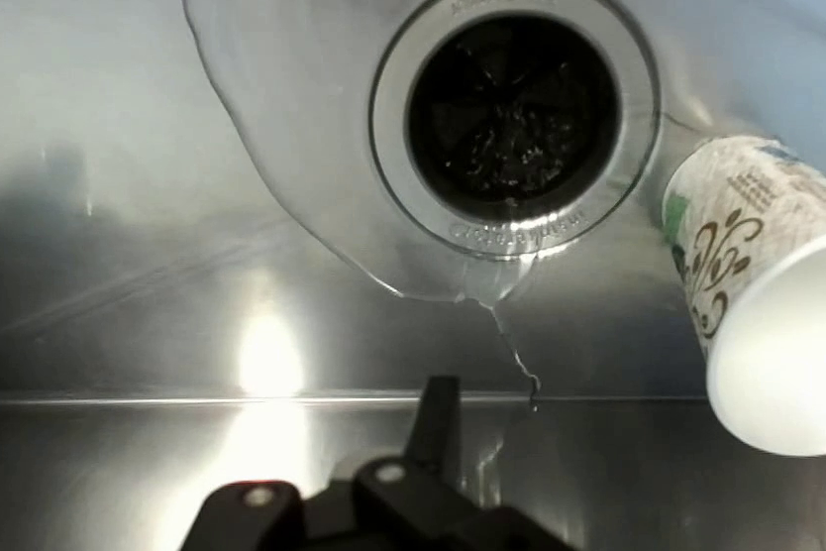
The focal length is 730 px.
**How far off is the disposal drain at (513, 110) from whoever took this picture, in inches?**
12.0 in

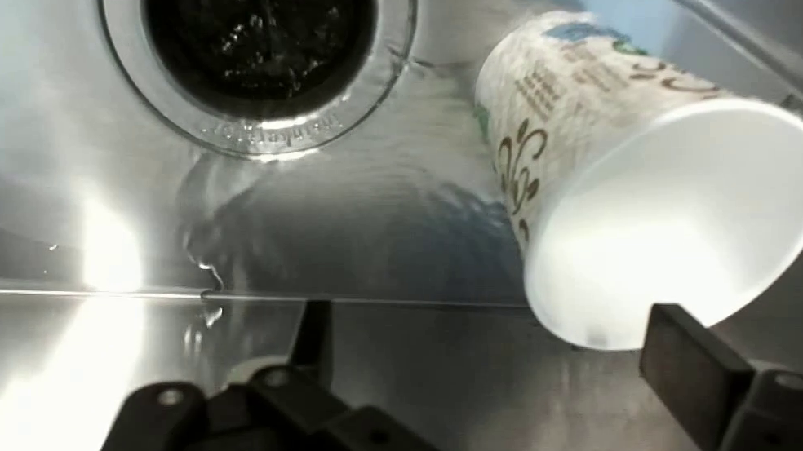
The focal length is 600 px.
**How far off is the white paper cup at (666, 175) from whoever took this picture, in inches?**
6.3 in

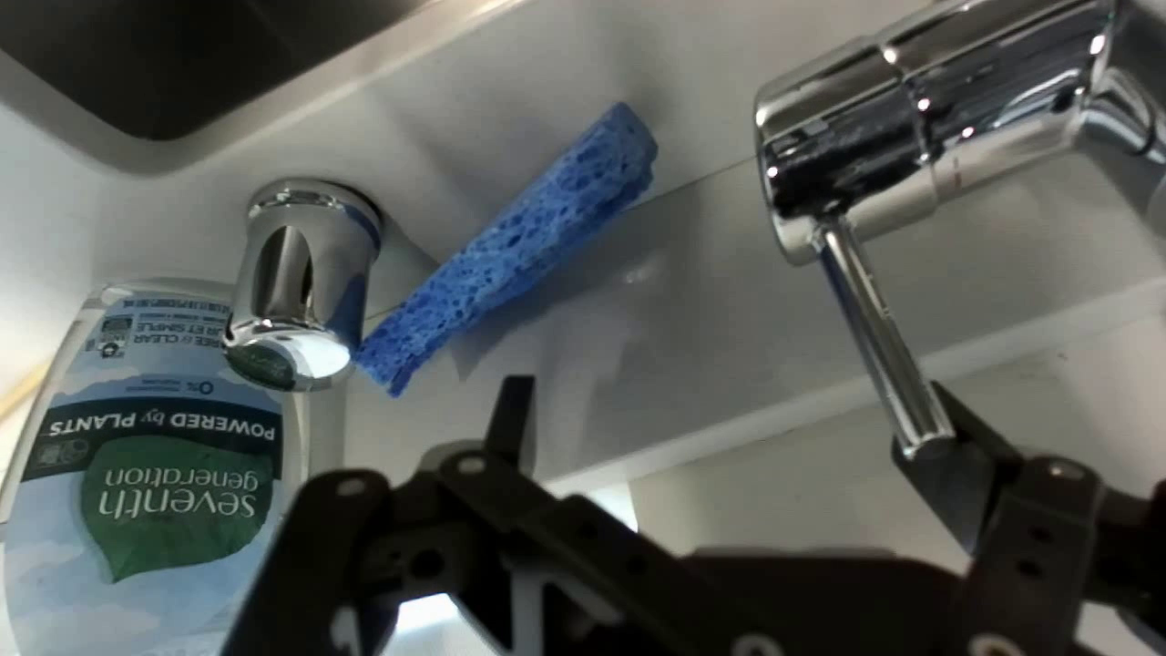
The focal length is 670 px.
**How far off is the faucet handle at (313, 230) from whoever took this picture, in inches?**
8.9 in

